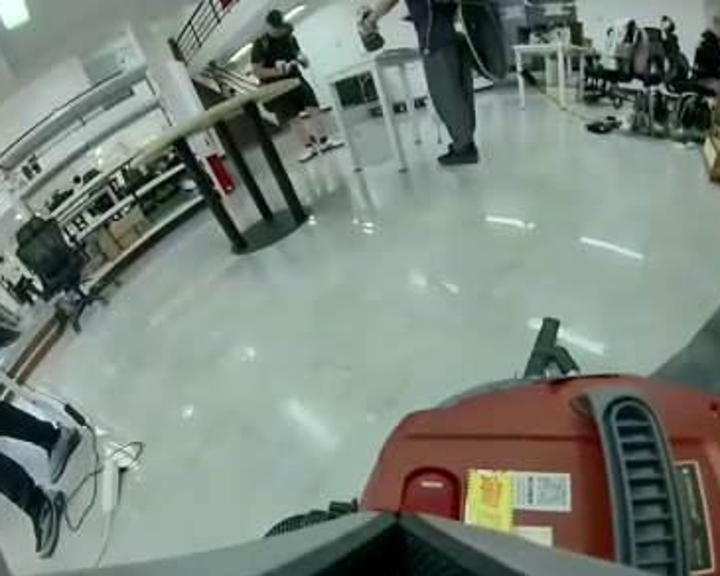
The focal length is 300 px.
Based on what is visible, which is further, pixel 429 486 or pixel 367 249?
pixel 367 249

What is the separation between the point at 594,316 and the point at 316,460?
2.633ft

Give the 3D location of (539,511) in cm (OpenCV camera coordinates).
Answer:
(8.8, 10.6, 10.2)

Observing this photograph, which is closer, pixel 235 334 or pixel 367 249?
pixel 235 334

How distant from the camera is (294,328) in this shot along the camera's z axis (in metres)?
1.023

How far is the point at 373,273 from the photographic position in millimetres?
1124

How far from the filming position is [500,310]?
77.7cm

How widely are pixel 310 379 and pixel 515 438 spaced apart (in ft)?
2.399

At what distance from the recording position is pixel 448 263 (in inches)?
40.46

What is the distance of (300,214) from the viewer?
1.821 m

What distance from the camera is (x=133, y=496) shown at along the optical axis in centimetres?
69.1

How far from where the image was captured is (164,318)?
153.6 cm

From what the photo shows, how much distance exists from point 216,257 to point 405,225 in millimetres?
1270

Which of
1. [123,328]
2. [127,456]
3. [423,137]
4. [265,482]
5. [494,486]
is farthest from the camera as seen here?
[423,137]

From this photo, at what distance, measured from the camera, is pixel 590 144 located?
1724mm

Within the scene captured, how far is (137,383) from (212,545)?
926 mm

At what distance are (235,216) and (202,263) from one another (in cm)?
82.1

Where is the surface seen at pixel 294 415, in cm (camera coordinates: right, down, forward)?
(-17.8, 32.5, 73.0)

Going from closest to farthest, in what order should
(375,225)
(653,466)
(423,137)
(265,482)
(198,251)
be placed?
1. (653,466)
2. (265,482)
3. (375,225)
4. (198,251)
5. (423,137)

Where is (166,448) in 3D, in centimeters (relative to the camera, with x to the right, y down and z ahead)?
(-64.2, 47.3, 79.5)

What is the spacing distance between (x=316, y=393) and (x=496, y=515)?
0.700 m

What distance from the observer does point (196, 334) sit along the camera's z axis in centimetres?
125.3

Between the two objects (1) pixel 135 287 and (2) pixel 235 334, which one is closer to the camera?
(2) pixel 235 334
